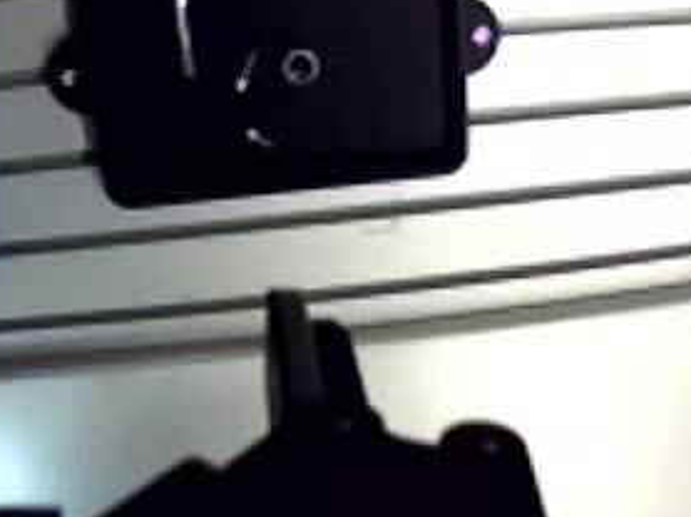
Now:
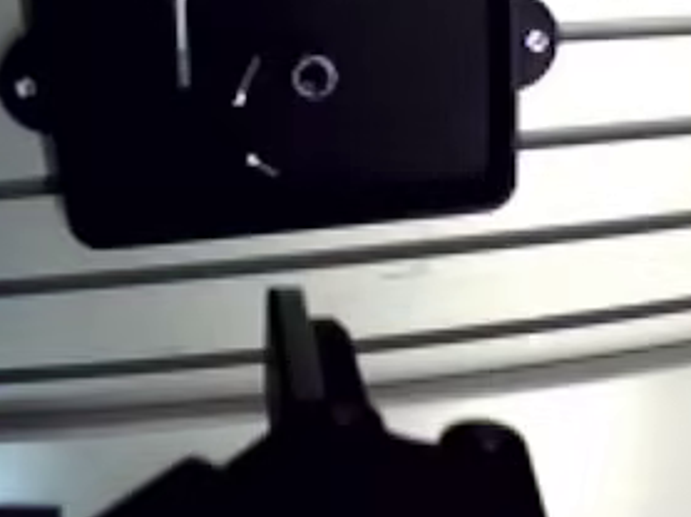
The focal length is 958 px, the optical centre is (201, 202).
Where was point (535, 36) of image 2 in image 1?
[480, 31]
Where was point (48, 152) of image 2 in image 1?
[88, 130]
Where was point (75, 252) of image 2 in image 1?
[111, 212]
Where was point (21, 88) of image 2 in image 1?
[65, 78]
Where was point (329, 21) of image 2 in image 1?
[311, 21]
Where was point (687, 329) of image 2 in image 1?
[628, 280]
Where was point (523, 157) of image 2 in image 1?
[473, 132]
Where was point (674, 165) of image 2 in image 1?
[607, 137]
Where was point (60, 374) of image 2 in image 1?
[95, 319]
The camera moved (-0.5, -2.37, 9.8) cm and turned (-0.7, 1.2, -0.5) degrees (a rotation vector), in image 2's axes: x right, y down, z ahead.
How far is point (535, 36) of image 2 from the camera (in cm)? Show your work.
Match in image 1: (480, 31)
Lens distortion: too large to triangulate
Depth ≈ 38.9 cm
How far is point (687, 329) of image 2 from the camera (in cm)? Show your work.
Match in image 1: (628, 280)
Lens distortion: too large to triangulate
Depth ≈ 46.0 cm
